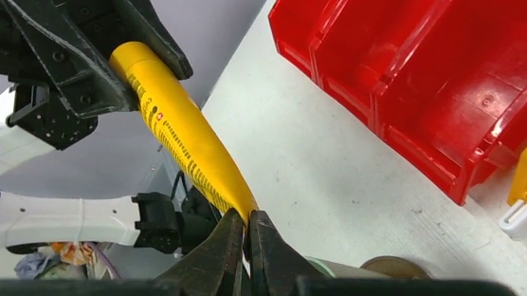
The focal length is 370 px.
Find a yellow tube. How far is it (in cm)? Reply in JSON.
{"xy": [174, 120], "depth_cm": 16.9}
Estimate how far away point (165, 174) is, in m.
0.86
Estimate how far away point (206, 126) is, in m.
0.17
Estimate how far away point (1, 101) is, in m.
0.36
